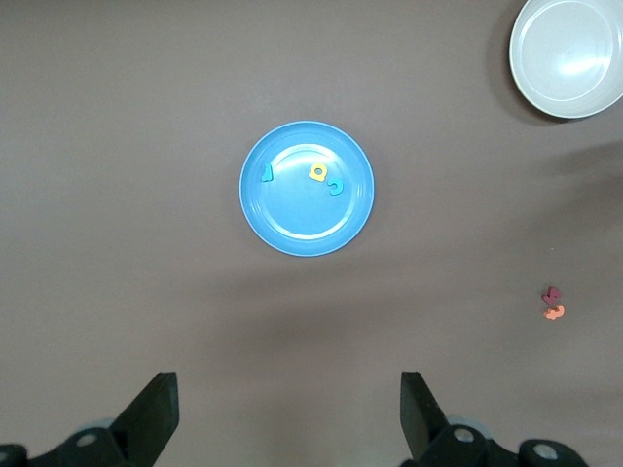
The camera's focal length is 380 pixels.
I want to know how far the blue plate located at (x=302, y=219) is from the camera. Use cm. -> 57.9 centimeters.
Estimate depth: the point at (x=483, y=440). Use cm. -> 10.3 centimeters.
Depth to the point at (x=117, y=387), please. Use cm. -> 61.8 centimeters.
